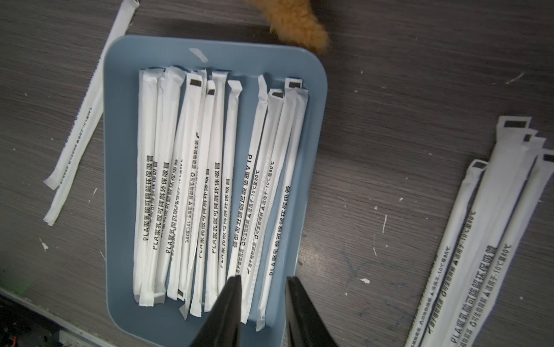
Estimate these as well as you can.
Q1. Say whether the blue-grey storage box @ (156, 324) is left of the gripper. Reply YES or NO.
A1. YES

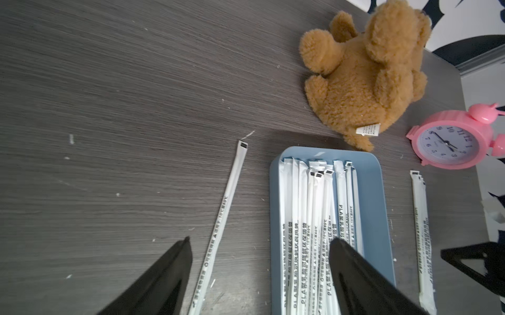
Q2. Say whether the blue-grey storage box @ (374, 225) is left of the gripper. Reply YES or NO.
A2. NO

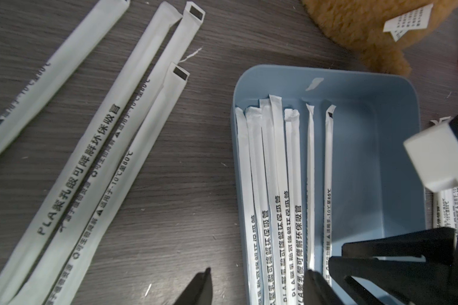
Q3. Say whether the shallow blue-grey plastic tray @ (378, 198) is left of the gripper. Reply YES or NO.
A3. NO

